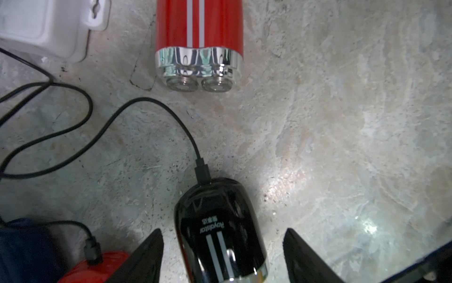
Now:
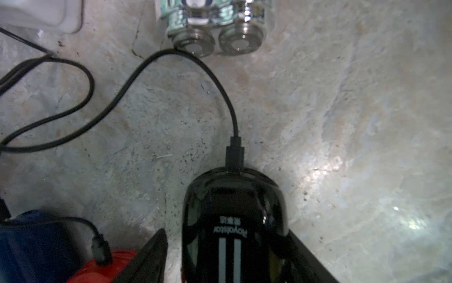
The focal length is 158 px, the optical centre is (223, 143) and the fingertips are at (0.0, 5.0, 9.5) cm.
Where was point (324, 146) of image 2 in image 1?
[277, 160]
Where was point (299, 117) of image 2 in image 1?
[260, 138]
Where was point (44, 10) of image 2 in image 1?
[58, 46]
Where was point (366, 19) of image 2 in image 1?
[302, 74]
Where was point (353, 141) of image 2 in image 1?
[297, 156]
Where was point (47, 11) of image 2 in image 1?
[60, 48]
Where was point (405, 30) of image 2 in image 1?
[325, 84]
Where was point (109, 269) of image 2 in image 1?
[100, 267]
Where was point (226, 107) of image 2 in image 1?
[205, 130]
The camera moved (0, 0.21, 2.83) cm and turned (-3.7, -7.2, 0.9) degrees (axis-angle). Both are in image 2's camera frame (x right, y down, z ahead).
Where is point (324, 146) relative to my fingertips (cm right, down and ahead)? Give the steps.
Same point in image 1: (277, 160)
Lens distortion: small
Without the rotation = (277, 160) rotated by (3.7, 7.2, -0.9) degrees = (300, 149)
Shift in x = 300 − 324 = -24 px
Pixels from centre = 300 − 223 = 77 px
Depth = (focal length × move right − pixels from centre × move ahead) / shift = (158 × 0 − 77 × 2.83) / (-24) = (0 − 217.91) / (-24) = -217.91 / (-24) = 9.1 cm
Right of the camera = (x − centre x) × depth / focal length = (324 − 223) × 9.1 / 158 = 5.8 cm
Down from the camera = (y − centre y) × depth / focal length = (146 − 143) × 9.1 / 158 = 0.2 cm
Offset = (right, down, depth) − fingertips = (5.8, 0.2, 9.1) − (0.0, 5.0, 9.5) = (5.8, -4.8, -0.4) cm
Is that point where the fingertips would close? no
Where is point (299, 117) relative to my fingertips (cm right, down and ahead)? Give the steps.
Same point in image 1: (260, 138)
Lens distortion: small
Without the rotation = (260, 138) rotated by (3.7, 7.2, -0.9) degrees = (282, 127)
Shift in x = 282 − 299 = -17 px
Pixels from centre = 282 − 223 = 59 px
Depth = (focal length × move right − pixels from centre × move ahead) / shift = (158 × 0 − 59 × 2.83) / (-17) = (0 − 166.97) / (-17) = -166.97 / (-17) = 9.8 cm
Right of the camera = (x − centre x) × depth / focal length = (299 − 223) × 9.8 / 158 = 4.7 cm
Down from the camera = (y − centre y) × depth / focal length = (117 − 143) × 9.8 / 158 = -1.6 cm
Offset = (right, down, depth) − fingertips = (4.7, -1.6, 9.8) − (0.0, 5.0, 9.5) = (4.7, -6.6, 0.3) cm
Is that point where the fingertips would close? no
